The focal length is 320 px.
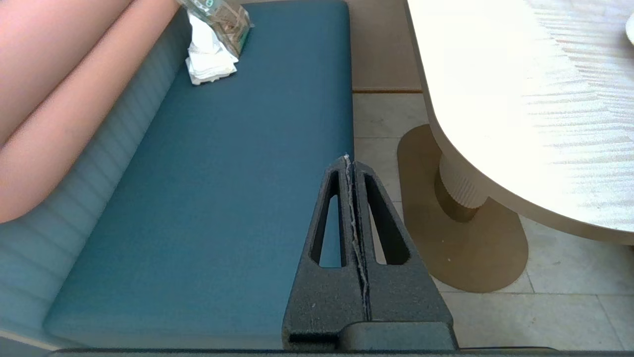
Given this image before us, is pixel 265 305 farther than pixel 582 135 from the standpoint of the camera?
Yes

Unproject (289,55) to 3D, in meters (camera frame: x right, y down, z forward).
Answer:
(-0.085, -0.391, 1.005)

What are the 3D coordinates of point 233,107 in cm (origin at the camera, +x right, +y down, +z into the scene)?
(-22.2, -19.8, 86.6)

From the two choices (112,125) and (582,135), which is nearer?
(582,135)

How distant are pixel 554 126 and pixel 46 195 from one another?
726 mm

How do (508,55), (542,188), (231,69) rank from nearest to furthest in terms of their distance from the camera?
1. (542,188)
2. (508,55)
3. (231,69)

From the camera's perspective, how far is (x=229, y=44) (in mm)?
983

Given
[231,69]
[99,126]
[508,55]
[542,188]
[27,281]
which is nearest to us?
[542,188]

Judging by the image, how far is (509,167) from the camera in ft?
1.028

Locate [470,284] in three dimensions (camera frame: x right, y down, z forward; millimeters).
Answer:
(487, 326, 1026)

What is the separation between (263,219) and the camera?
2.124ft

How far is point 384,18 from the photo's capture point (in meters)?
1.362

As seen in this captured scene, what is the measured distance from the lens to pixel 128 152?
2.513 feet

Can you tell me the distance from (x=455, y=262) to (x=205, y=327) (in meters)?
0.836

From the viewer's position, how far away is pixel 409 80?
1.614 m

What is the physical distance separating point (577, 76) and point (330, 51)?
2.386 ft

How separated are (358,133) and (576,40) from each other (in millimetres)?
1087

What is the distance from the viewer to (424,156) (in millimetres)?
1347

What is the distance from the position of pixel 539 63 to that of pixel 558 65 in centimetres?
2.2

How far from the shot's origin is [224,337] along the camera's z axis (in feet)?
1.758

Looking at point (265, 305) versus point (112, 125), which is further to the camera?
point (112, 125)

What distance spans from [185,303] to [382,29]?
4.310 feet

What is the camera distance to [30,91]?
0.494m
